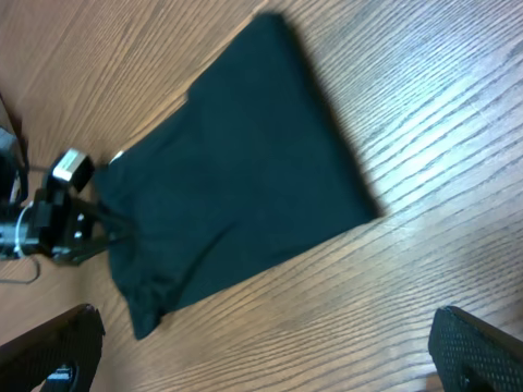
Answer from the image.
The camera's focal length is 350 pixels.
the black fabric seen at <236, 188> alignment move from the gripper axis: Left 2.9 centimeters, down 6.6 centimeters
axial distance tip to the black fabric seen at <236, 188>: 24.0 centimeters
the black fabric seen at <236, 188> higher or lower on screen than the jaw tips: Higher
